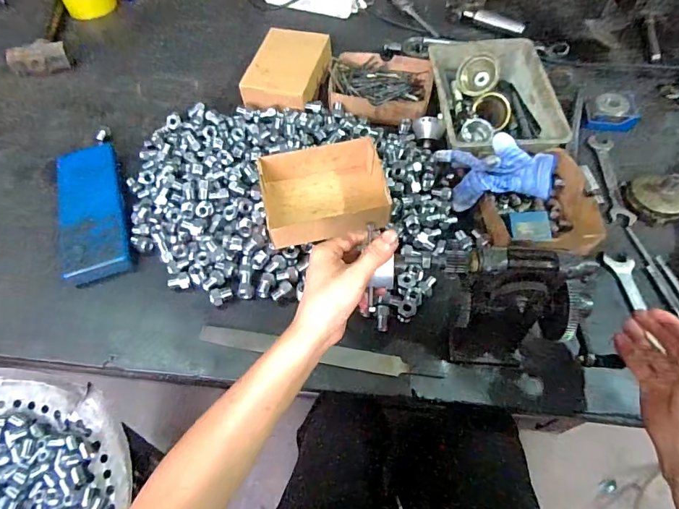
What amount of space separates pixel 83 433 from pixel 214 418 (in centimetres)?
30.4

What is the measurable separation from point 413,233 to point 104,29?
0.866 m

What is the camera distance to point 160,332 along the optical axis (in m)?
0.531

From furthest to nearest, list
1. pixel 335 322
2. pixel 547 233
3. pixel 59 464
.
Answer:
1. pixel 547 233
2. pixel 59 464
3. pixel 335 322

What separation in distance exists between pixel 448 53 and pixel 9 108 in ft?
2.624

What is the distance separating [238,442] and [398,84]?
0.648 metres

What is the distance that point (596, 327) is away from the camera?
0.539 meters

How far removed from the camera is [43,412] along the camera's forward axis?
0.524 metres

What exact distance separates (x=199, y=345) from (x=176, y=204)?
21.5 centimetres

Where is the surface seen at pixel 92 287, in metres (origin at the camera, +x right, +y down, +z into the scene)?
(-0.333, 0.044, 0.545)

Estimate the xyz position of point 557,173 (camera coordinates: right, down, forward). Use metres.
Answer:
(0.320, -0.119, 0.640)

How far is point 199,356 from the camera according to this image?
1.709ft

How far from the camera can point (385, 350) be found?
52.1 centimetres

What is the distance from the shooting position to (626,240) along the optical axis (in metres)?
0.617

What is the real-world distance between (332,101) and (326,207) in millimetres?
235

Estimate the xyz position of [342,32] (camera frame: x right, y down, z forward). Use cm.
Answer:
(0.4, -49.0, 92.9)

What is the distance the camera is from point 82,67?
2.794 ft

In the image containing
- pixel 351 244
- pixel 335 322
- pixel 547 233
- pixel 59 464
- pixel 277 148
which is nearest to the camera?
pixel 335 322

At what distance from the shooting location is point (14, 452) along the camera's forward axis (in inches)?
19.19

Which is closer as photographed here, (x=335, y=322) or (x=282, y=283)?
(x=335, y=322)

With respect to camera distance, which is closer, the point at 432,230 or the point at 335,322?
the point at 335,322

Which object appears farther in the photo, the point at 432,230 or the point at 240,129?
the point at 240,129

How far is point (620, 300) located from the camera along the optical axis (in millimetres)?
554
